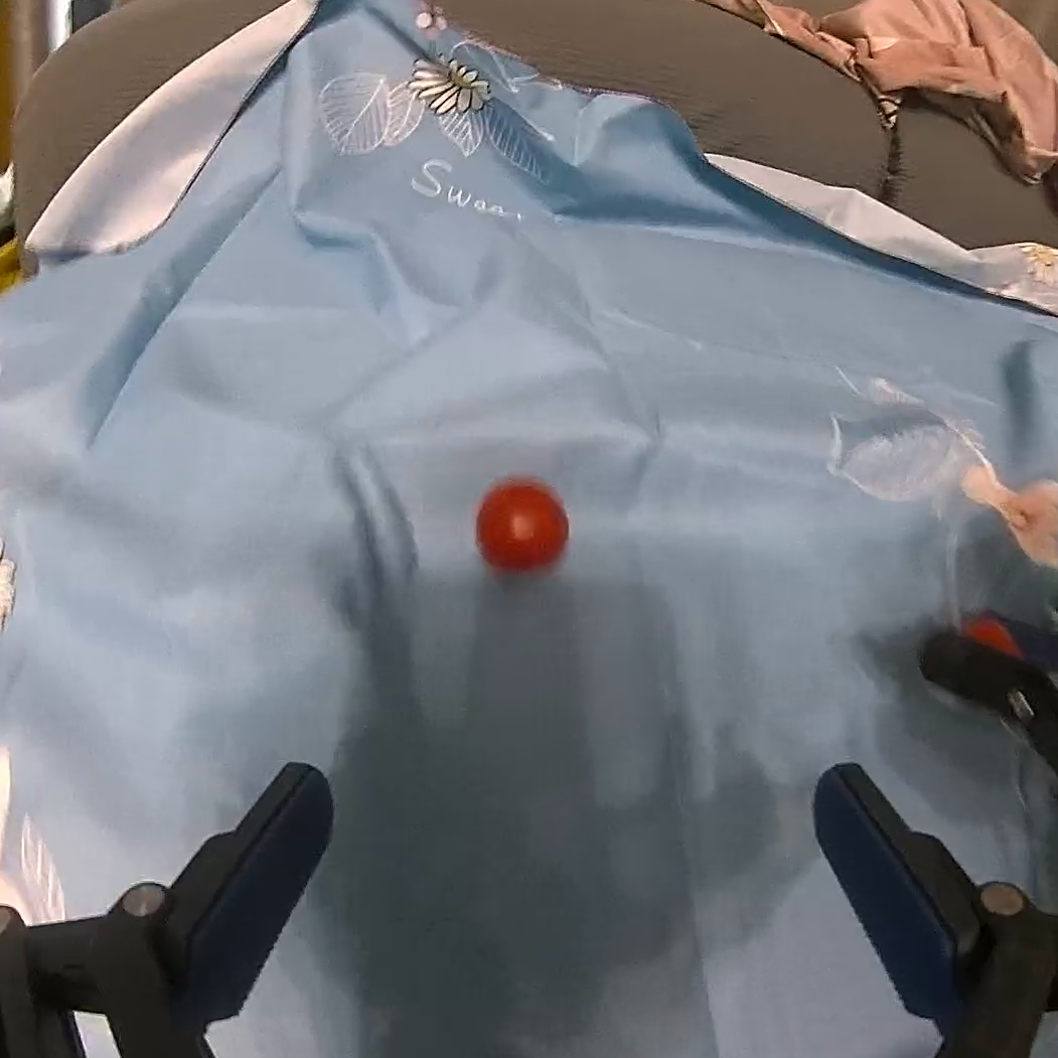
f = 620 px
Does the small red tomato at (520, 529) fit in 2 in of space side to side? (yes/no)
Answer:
yes
